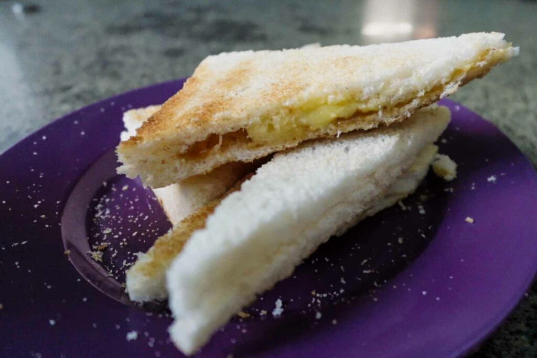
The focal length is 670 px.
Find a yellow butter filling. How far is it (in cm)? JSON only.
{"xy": [304, 119], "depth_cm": 20.2}
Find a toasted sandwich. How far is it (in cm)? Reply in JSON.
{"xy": [297, 99], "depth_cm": 19.9}
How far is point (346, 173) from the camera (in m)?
0.188
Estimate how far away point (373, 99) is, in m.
0.201
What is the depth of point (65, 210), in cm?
20.8
